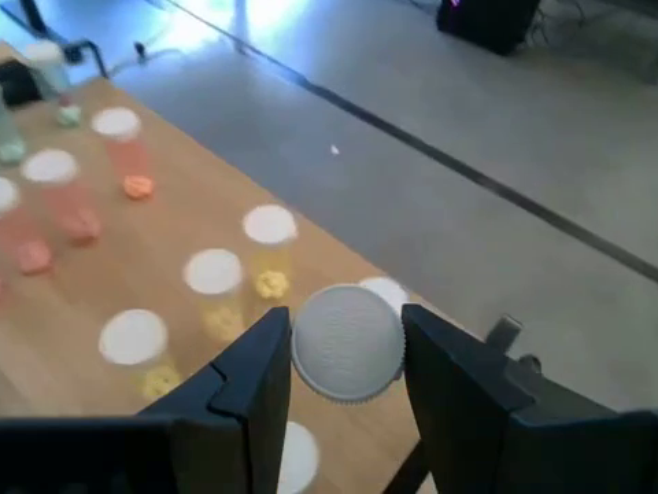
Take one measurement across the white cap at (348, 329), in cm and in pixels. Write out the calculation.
Physical span ≈ 2.6 cm
Endpoints: (348, 284), (348, 404)
Apparent span = 404 − 284 = 120 px
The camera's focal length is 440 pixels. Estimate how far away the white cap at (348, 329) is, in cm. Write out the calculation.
Depth = focal length × physical span / apparent span = 440 × 2.6 / 120 = 9.5 cm
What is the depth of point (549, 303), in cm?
147.4
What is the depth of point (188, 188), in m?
0.326
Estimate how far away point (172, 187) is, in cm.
32.6
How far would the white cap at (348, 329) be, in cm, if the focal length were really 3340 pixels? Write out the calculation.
Depth = focal length × physical span / apparent span = 3340 × 2.6 / 120 = 72.4 cm
